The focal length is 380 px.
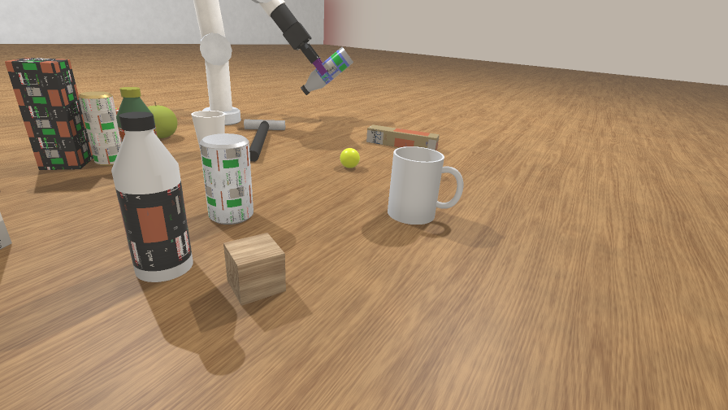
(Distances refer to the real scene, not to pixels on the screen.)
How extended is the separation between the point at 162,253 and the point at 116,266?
8.3 centimetres

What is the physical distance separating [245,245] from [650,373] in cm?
42.3

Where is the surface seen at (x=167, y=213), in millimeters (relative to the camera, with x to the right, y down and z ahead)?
(-212, 9, 408)

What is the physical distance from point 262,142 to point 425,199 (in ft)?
1.53

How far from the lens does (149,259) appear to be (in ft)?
1.37

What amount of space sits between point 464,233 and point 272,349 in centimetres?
34.5

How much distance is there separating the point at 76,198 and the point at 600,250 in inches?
32.13

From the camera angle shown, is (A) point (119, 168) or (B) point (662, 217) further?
(B) point (662, 217)

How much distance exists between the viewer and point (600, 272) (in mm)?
511

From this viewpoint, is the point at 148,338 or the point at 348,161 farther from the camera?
the point at 348,161

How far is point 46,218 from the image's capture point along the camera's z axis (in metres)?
0.55

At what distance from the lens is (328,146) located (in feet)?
3.15

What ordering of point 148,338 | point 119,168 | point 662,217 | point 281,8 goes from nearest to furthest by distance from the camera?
point 148,338 < point 119,168 < point 662,217 < point 281,8

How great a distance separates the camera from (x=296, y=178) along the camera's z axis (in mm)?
746

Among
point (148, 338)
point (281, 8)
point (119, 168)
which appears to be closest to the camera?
point (148, 338)

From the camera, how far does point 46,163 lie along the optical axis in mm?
698

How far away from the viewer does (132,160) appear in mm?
378

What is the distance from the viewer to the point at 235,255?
1.313 ft

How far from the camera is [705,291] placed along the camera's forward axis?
0.49m

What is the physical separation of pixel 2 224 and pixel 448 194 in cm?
65.9

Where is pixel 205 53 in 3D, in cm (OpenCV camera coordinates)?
(-41.2, -39.5, 98.8)

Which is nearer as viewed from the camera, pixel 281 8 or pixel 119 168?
pixel 119 168

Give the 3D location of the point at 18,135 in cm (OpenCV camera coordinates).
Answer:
(-79.7, -16.0, 87.3)
